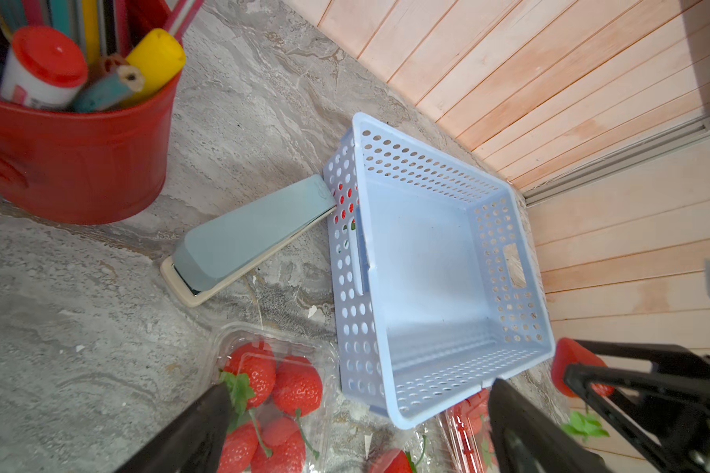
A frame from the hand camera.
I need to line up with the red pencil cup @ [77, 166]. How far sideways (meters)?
0.130 m to the left
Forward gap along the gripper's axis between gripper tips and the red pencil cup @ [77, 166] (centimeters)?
6.2 cm
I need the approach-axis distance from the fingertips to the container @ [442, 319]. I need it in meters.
0.221 m
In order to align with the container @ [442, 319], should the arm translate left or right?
right
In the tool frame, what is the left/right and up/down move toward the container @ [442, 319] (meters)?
0.117 m to the right and 0.169 m down
